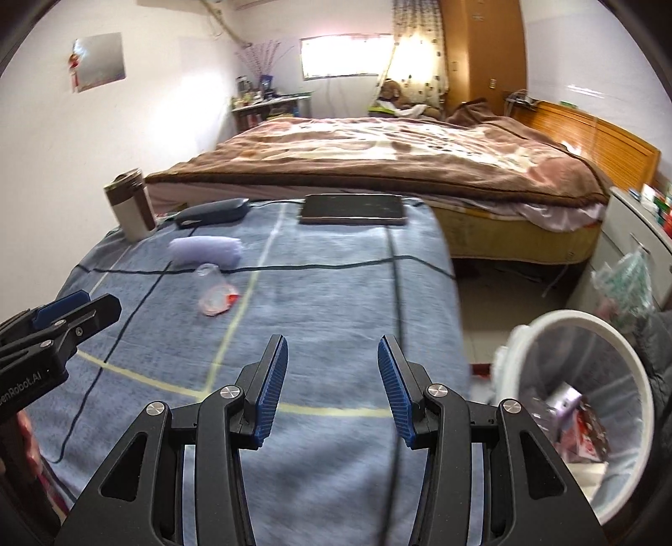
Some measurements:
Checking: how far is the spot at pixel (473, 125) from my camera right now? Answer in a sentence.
The spot at pixel (473, 125) appears at a camera distance of 144.3 cm.
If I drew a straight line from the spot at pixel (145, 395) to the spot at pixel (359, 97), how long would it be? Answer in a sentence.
Taking depth into account, the spot at pixel (145, 395) and the spot at pixel (359, 97) are 285.5 cm apart.
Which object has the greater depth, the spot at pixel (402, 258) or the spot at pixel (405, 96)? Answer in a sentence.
Of the spot at pixel (402, 258) and the spot at pixel (405, 96), the camera is farther from the spot at pixel (405, 96).
